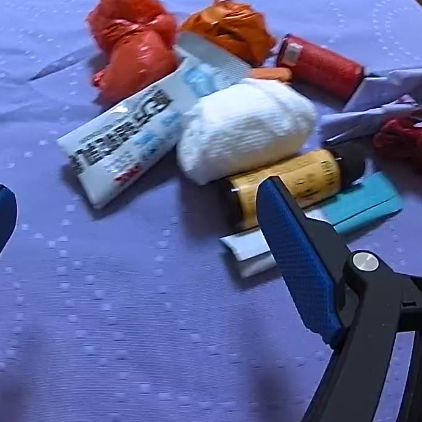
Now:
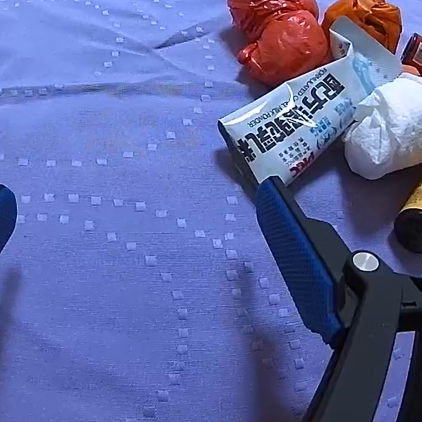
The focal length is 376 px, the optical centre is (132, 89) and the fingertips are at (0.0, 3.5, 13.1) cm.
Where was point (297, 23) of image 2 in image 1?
[138, 44]
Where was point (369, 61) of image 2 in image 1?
[216, 71]
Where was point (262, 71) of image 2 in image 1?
[107, 92]
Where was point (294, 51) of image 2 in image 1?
[131, 71]
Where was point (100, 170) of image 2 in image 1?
out of view
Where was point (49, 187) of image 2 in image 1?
out of view
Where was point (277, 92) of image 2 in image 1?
[113, 110]
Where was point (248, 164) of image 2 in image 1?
[78, 176]
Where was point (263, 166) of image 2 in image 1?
[91, 177]
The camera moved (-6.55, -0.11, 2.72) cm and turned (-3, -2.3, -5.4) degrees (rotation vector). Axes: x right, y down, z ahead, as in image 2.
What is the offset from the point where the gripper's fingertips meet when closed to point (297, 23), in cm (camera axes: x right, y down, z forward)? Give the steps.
Match in image 1: (138, 44)
Lens distortion: too large to triangulate
Depth by eye: about 16.6 cm
Right of the camera: about 7.9 cm
Down from the camera: about -3.2 cm
From the fingertips = (right, down, depth) - fingertips = (7.9, -3.2, 16.6) - (0.0, 3.5, 13.1) = (7.9, -6.7, 3.5) cm
Between the fingers? no
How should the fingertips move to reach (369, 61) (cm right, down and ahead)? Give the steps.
Match in image 1: (216, 71)
Lens distortion: too large to triangulate
Depth by eye: about 15.1 cm
Right of the camera: about 11.1 cm
Down from the camera: about -1.3 cm
From the fingertips = (right, down, depth) - fingertips = (11.1, -1.3, 15.1) - (0.0, 3.5, 13.1) = (11.1, -4.8, 2.0) cm
Between the fingers? no
